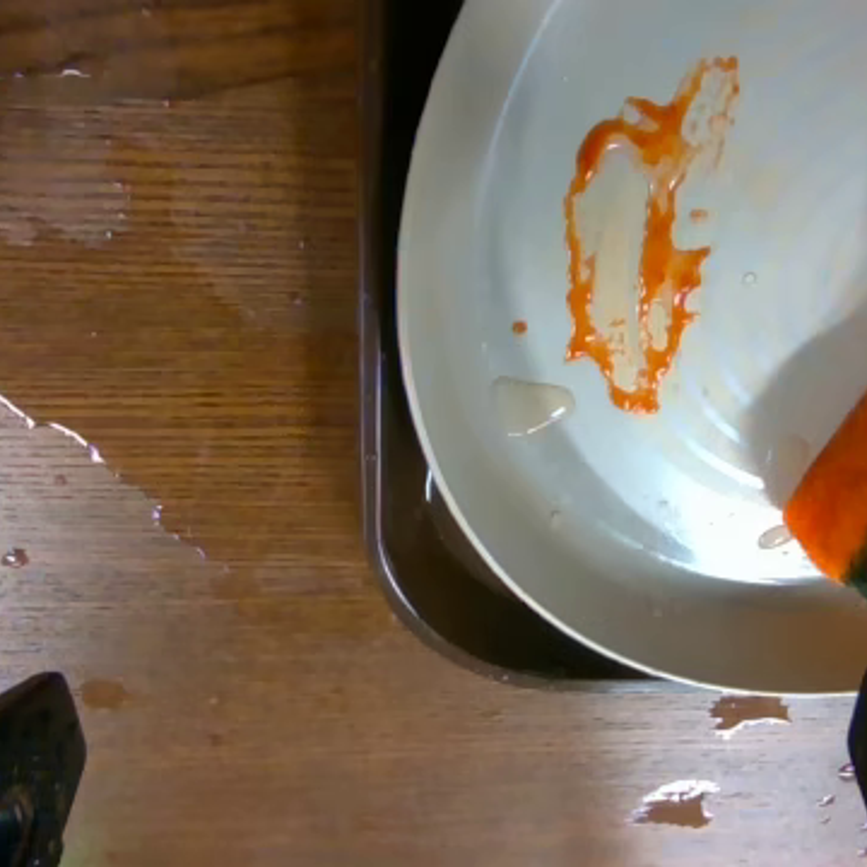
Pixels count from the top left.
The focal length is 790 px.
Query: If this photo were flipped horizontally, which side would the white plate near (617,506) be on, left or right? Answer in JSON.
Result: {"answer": "left"}
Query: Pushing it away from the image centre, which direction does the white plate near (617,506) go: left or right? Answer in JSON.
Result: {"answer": "right"}
